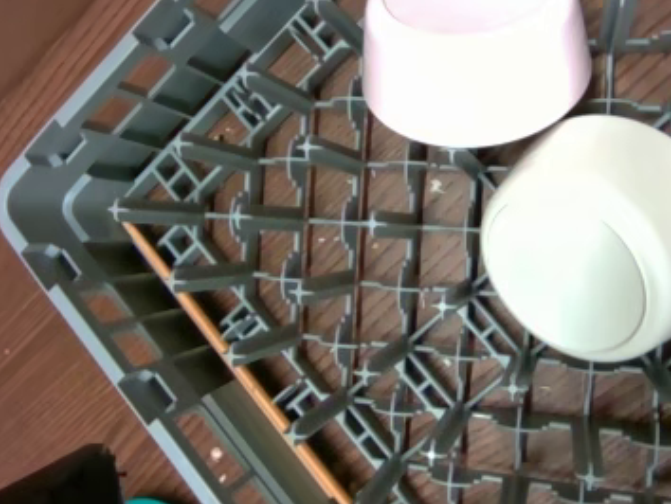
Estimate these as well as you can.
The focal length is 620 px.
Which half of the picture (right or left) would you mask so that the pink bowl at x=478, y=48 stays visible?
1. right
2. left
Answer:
2
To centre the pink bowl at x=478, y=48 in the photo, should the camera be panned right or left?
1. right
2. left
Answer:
1
